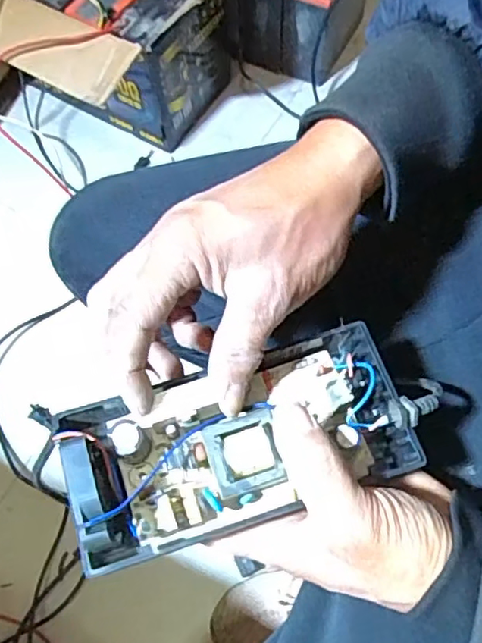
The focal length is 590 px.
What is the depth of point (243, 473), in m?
0.28
